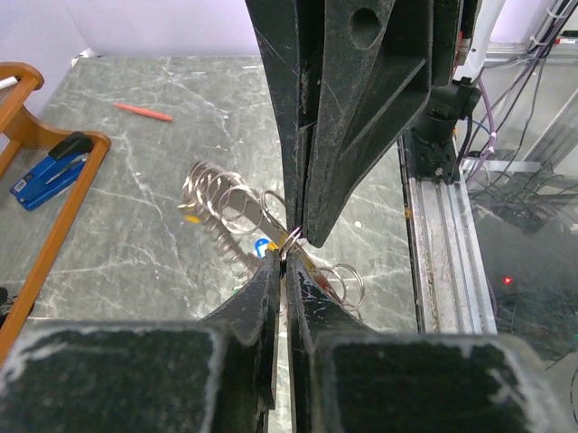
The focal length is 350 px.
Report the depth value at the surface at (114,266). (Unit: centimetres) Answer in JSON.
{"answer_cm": 52.3}
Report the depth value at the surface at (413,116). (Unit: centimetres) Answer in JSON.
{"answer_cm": 14.4}
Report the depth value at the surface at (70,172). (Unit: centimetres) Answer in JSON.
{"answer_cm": 60.3}
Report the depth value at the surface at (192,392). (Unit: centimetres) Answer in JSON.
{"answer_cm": 3.4}
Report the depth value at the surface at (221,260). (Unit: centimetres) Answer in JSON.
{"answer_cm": 51.9}
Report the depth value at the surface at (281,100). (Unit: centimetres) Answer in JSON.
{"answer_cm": 11.7}
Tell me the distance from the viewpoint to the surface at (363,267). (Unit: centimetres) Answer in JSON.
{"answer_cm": 50.1}
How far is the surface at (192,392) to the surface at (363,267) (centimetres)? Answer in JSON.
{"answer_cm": 48.5}
